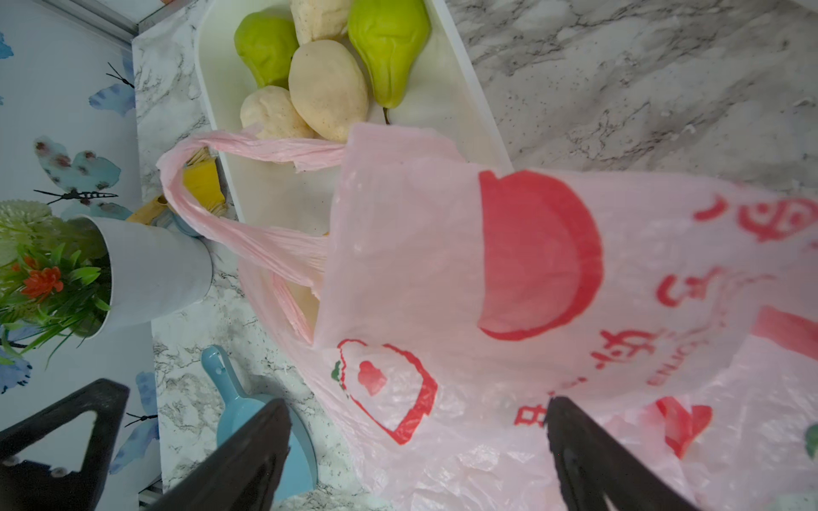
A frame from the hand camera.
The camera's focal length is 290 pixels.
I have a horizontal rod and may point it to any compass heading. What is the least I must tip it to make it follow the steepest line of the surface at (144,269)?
Around 77°.

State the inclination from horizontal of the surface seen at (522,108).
Around 0°.

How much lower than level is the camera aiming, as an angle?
Around 69°.

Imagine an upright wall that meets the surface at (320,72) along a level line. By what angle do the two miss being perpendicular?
Around 12°.

